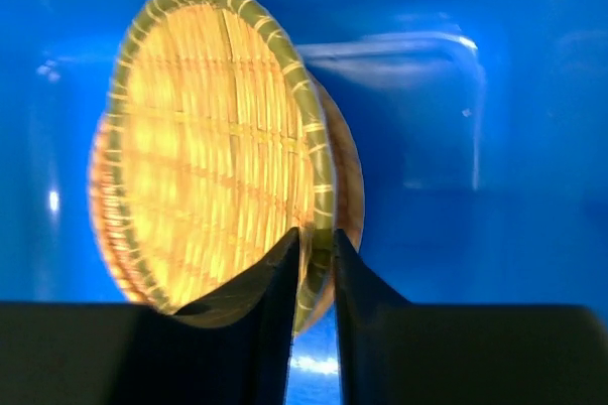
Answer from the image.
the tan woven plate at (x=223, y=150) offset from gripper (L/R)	left by 4.7 cm
